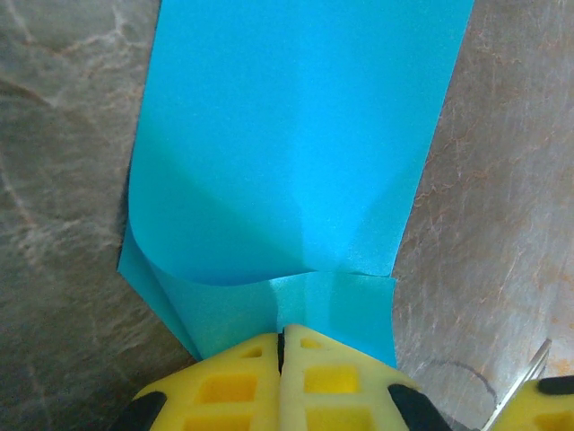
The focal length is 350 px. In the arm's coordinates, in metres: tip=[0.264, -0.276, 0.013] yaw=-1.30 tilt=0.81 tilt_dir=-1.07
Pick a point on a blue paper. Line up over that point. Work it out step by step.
Blue paper: pixel (290, 116)
Spot straight below the gripper: (280, 342)
Offset right in the image ~ 0.004 m
Offset up in the image ~ 0.059 m
Image right, in the arm's axes = (cos(yaw), sin(yaw)) = (cos(-1.30), sin(-1.30)) = (0.267, -0.964)
Image up, in the arm's axes = (-sin(yaw), cos(yaw)) = (0.964, 0.267)
Move = offset right * image right + offset up * image up = 0.004 * (0.267, -0.964) + 0.059 * (0.964, 0.267) = (0.058, 0.012) m
New position = tip + move = (0.264, -0.276) + (0.058, 0.012) = (0.322, -0.264) m
Distance to move = sqrt(0.058**2 + 0.012**2) = 0.059 m
Lined up before the move (within 0.02 m)? 0.059 >= 0.02, so no
